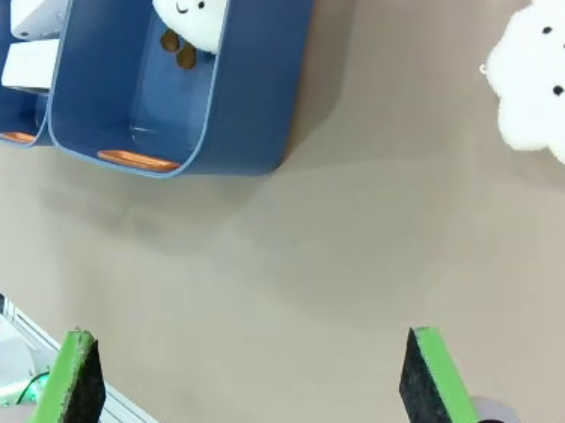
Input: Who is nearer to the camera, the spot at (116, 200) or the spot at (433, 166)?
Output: Comparing the spot at (116, 200) and the spot at (433, 166), the smaller distance from the camera belongs to the spot at (433, 166).
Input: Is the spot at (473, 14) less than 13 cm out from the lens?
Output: no
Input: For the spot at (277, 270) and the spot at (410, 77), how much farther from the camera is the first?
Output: With the spot at (410, 77) set to zero depth, the spot at (277, 270) sits at 5.9 cm.
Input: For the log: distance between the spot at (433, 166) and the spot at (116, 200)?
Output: A string stretched from the spot at (433, 166) to the spot at (116, 200) would measure 32.2 cm.
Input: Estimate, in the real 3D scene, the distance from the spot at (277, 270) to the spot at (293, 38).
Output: The distance separating the spot at (277, 270) and the spot at (293, 38) is roughly 16.9 cm.
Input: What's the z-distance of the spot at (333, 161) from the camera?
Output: From where the picture was taken, the spot at (333, 161) is about 37.9 cm away.
